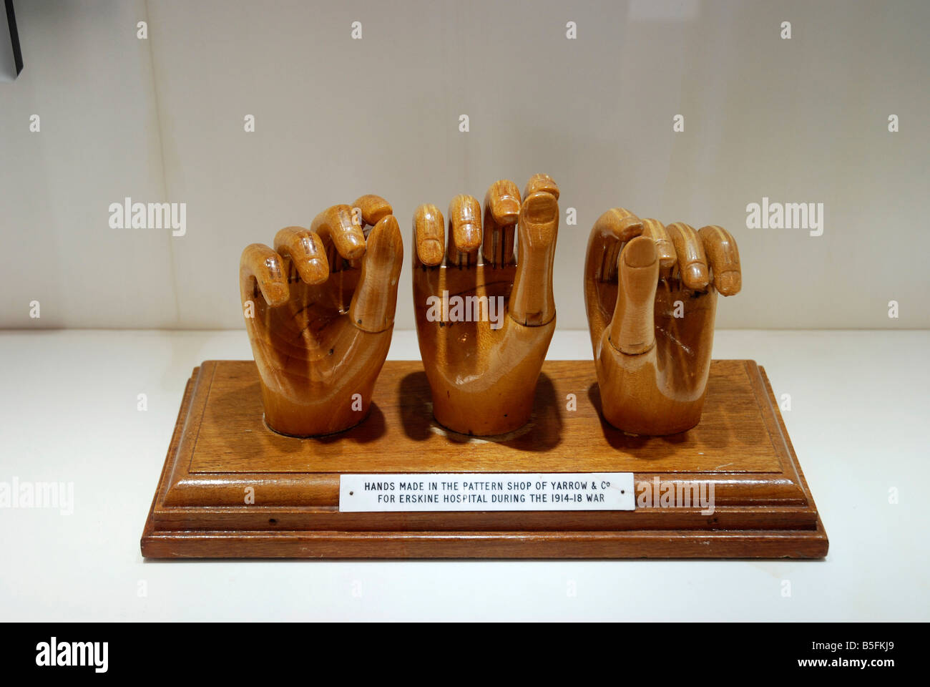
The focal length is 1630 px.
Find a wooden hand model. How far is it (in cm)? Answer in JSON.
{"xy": [486, 303], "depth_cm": 96.4}
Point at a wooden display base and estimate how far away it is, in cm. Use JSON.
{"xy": [421, 444], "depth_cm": 98.4}
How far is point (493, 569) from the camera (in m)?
0.949
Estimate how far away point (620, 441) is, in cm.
98.6
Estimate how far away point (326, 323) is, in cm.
98.5
